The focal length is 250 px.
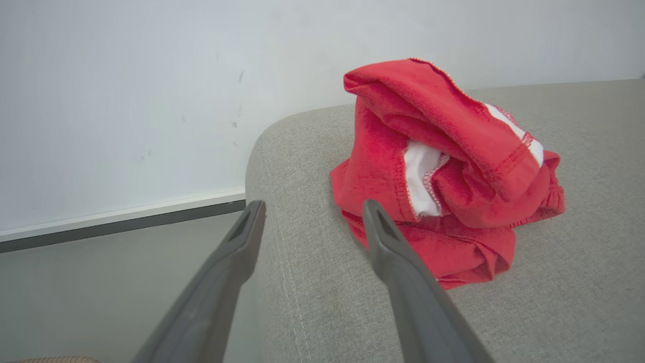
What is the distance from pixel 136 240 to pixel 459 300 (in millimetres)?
705

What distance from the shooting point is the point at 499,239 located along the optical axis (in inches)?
5.81

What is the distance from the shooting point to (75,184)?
0.498m

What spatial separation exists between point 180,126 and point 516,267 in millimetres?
540

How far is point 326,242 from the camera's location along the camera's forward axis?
20.4 centimetres

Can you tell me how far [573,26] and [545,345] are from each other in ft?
2.283

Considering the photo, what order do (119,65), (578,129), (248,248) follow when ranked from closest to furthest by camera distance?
(248,248)
(578,129)
(119,65)

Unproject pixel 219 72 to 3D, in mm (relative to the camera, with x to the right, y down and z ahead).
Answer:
(-178, -219, 417)

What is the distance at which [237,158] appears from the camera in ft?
1.772

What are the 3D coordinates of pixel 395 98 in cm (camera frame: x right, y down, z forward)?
(4.0, -5.7, 13.6)

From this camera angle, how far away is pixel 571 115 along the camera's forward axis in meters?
0.301

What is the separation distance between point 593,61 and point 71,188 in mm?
1234

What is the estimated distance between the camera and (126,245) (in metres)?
0.586

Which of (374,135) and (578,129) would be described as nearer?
(374,135)

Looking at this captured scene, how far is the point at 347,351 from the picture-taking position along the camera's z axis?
0.153 metres

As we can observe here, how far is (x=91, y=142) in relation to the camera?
0.446m

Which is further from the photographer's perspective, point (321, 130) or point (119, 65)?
point (119, 65)

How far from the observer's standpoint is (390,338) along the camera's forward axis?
150 millimetres

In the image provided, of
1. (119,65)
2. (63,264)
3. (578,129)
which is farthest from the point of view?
(63,264)

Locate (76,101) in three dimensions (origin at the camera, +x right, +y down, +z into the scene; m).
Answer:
(-0.418, -0.166, 0.394)

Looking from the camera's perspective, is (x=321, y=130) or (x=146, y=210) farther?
(x=146, y=210)

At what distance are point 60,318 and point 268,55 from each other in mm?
656

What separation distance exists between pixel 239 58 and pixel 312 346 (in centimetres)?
43.8
